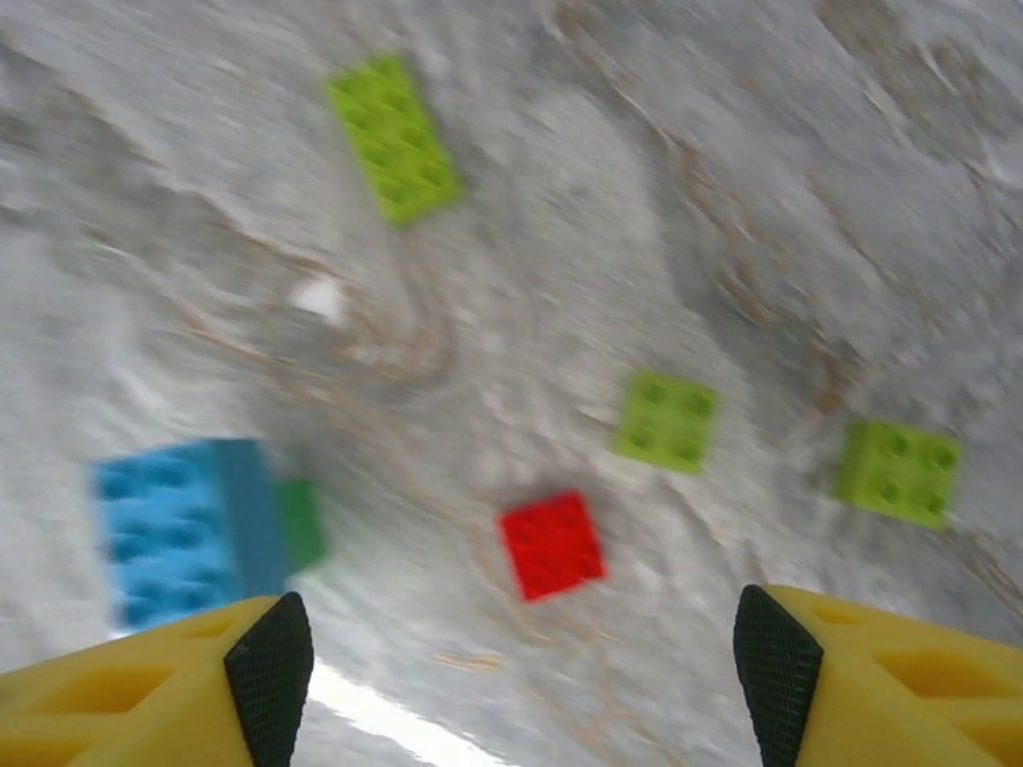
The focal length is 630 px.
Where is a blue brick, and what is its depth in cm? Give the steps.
Position in the image: (186, 512)
Edges: (106, 549), (277, 510)
Span in pixels = sqrt((277 - 106)^2 + (549 - 510)^2) = 175 px
Actual span ≈ 4.7 cm
Distance = focal length * actual span / span in pixels = 630 * 4.7 / 175 = 16.9 cm
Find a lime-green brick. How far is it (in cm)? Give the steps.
Position in the image: (374, 96)
Edges: (361, 68), (428, 211)
Span in pixels = sqrt((428 - 361)^2 + (211 - 68)^2) = 158 px
Actual span ≈ 6.3 cm
Distance = focal length * actual span / span in pixels = 630 * 6.3 / 158 = 25.1 cm
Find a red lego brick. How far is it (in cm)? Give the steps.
Position in the image: (552, 544)
Edges: (538, 503), (566, 589)
Span in pixels = sqrt((566 - 538)^2 + (589 - 503)^2) = 90 px
Actual span ≈ 3.1 cm
Distance = focal length * actual span / span in pixels = 630 * 3.1 / 90 = 21.7 cm
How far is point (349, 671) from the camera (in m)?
0.233
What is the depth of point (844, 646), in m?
0.069
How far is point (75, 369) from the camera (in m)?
0.242
